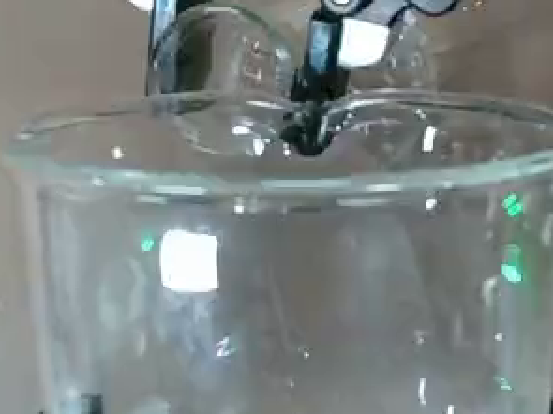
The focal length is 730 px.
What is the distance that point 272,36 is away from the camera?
0.195 m

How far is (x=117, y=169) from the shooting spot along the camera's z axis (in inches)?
7.41

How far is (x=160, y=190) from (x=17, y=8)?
0.663 feet

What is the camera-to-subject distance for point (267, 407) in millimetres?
198

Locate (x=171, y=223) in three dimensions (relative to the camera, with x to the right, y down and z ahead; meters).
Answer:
(-0.026, 0.004, 0.185)

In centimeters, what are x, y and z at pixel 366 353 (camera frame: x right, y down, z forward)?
(2.7, 4.3, 21.7)

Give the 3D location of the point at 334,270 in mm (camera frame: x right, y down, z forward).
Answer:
(17, 18, 212)

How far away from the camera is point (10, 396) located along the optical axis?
357mm

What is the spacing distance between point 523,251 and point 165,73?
0.163 m

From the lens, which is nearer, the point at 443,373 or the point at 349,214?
the point at 349,214

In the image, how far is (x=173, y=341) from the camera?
0.626 feet

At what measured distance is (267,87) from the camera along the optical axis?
0.193m

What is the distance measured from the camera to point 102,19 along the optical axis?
13.21 inches

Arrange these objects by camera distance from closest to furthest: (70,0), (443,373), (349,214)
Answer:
(349,214), (443,373), (70,0)

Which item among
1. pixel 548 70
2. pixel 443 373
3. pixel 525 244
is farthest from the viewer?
pixel 548 70

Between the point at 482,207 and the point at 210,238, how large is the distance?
113 millimetres

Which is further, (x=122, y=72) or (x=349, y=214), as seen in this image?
(x=122, y=72)

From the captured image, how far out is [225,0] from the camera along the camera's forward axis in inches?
12.93

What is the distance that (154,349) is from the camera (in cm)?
18.9

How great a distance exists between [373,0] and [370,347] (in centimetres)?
10.6

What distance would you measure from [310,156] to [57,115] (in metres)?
0.167

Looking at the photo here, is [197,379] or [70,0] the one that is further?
[70,0]

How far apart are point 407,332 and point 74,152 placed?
131 mm
